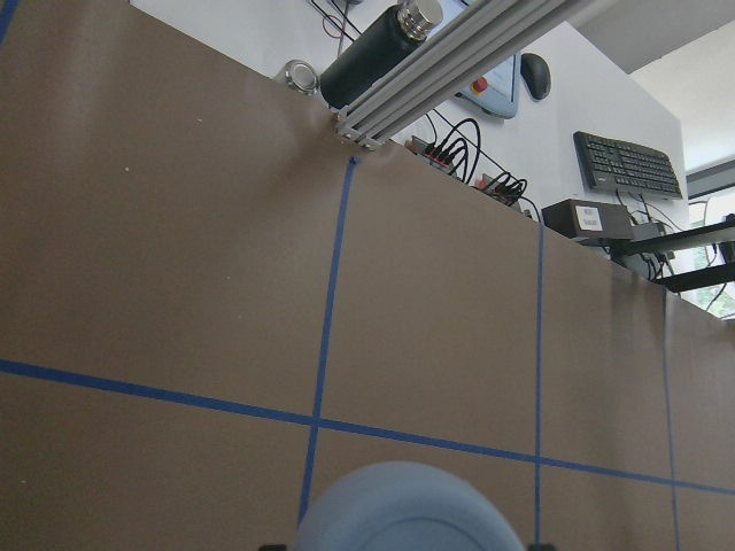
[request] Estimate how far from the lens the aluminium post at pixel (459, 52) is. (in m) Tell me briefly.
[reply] It's 0.543m away.
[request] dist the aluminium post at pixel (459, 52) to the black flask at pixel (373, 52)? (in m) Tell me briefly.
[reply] It comes to 0.229m.
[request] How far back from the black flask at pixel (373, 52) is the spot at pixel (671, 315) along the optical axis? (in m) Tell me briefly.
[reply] Close to 0.414m.
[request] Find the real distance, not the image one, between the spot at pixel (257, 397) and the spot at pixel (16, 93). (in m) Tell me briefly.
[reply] ~0.379m
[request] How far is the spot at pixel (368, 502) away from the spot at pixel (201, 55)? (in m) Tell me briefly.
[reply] Looks like 0.579m.
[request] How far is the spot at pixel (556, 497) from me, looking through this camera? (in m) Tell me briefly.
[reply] It's 0.821m away.
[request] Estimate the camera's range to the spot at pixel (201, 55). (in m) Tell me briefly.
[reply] About 0.621m.
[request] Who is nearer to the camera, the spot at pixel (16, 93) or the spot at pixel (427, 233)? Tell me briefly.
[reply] The spot at pixel (16, 93).
